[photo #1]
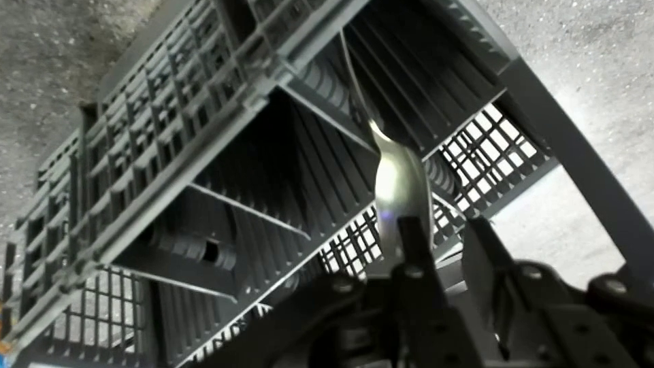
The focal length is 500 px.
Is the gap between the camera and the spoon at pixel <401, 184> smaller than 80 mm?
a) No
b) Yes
a
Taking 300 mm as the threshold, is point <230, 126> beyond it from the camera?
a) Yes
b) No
b
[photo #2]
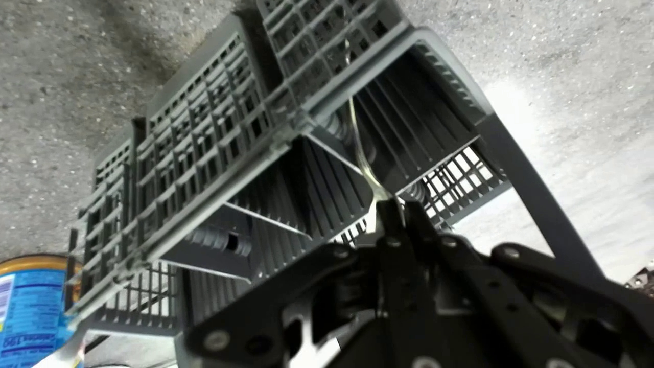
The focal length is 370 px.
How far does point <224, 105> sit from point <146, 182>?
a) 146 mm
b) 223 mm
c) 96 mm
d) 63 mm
d
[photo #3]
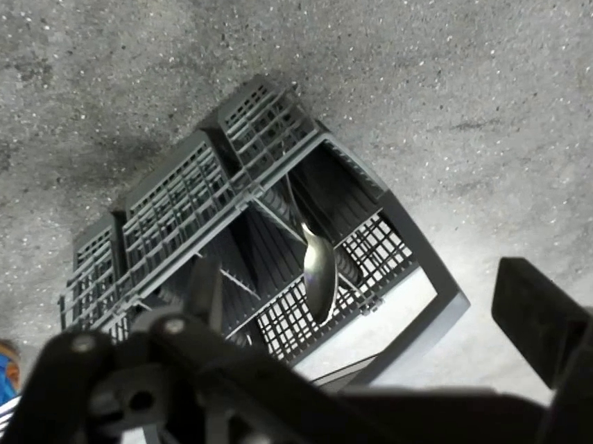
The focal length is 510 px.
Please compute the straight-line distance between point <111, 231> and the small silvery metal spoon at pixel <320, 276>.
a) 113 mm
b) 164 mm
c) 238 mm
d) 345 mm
b
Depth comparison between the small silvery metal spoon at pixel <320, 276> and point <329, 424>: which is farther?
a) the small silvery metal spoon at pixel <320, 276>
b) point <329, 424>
a
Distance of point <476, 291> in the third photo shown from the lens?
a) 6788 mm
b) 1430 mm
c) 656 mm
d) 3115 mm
c
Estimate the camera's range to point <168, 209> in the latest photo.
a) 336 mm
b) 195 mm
a
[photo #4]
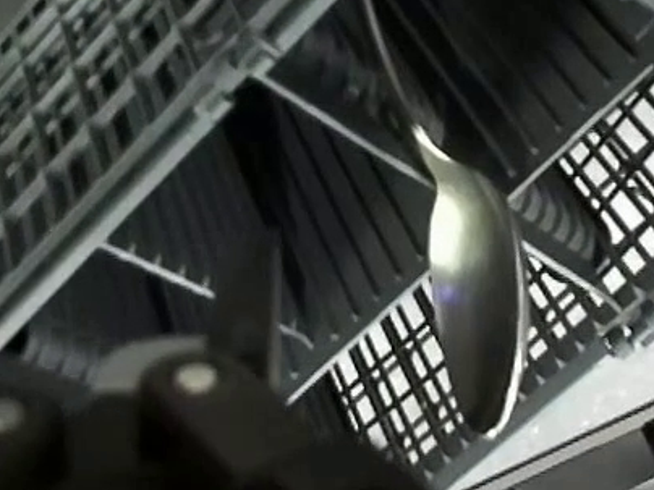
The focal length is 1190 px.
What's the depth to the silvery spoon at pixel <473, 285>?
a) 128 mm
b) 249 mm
b
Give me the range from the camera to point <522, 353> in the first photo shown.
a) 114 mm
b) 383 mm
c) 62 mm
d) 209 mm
a
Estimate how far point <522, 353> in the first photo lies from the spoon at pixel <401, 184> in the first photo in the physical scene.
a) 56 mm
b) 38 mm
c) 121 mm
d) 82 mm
d
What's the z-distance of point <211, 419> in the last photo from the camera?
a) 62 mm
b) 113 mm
b
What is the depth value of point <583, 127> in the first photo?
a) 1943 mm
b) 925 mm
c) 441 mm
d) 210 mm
c
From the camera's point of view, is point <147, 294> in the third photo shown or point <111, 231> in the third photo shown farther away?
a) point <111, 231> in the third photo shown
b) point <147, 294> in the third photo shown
a
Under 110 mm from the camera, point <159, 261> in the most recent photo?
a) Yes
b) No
b
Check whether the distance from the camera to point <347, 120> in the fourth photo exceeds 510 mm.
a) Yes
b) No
b
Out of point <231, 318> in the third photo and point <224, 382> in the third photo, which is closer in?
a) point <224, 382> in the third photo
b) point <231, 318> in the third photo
a
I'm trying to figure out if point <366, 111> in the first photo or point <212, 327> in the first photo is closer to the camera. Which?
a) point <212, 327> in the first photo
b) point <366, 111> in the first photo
b
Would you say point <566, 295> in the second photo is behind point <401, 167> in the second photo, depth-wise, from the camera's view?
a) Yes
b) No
b
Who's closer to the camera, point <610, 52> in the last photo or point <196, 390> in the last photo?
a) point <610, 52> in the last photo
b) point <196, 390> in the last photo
b
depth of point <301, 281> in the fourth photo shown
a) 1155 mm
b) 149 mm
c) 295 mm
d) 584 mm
c
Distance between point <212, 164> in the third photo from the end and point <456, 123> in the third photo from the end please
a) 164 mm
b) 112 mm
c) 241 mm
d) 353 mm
b
